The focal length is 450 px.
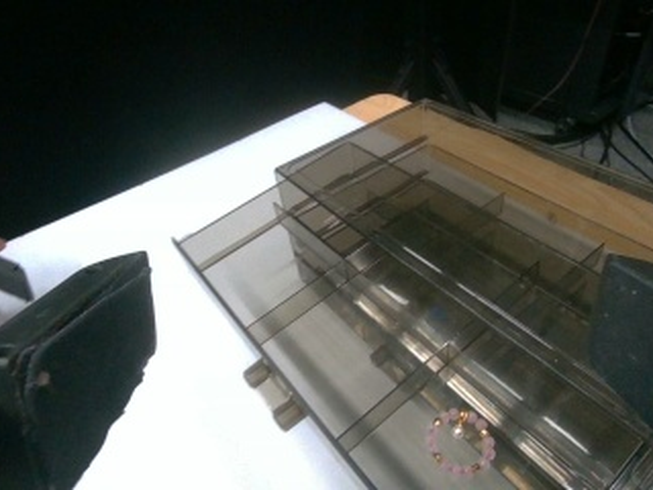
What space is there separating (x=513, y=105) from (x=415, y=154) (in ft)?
4.780

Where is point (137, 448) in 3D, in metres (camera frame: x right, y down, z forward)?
(-0.114, 0.123, 0.266)

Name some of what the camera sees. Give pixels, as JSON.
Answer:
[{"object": "divided top tray", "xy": [423, 254]}, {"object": "pink bead bracelet", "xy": [460, 439]}]

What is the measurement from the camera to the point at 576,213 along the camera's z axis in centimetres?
26.6

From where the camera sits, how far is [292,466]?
0.247 m

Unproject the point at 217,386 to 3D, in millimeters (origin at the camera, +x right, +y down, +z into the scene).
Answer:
(-72, 93, 291)

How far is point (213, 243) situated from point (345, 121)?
1.041 ft

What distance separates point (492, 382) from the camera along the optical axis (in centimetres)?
19.2

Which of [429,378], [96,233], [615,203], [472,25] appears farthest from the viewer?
[472,25]

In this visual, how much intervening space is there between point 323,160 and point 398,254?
0.106m

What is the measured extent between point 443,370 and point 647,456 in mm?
78

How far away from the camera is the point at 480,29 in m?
1.428

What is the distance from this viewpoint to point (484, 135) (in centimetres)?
29.7

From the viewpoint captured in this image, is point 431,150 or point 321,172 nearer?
point 321,172

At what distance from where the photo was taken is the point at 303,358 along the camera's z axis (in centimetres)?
29.8

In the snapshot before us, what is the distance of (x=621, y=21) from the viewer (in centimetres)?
130.0

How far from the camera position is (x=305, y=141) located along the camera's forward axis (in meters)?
0.510

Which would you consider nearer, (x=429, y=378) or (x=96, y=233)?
(x=429, y=378)
